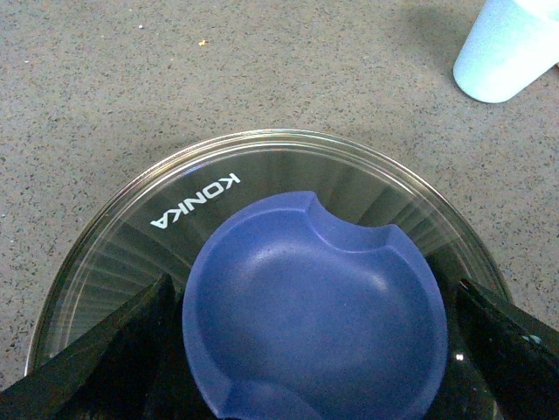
Prompt: Given the gripper's current pointing direction, how far ahead of the fingertips is the cup at (511, 45)?
A: 0.103 metres
B: 0.206 metres
C: 0.051 metres
D: 0.026 metres
Response: B

Prompt: Sideways distance, fingertips to the cup at (511, 45)?
A: right: 0.163 metres
B: left: 0.163 metres
Response: A

Prompt: To have my jaws aim straight at the cup at (511, 45), which way in my camera view: up or down?
A: down
B: up
Response: B

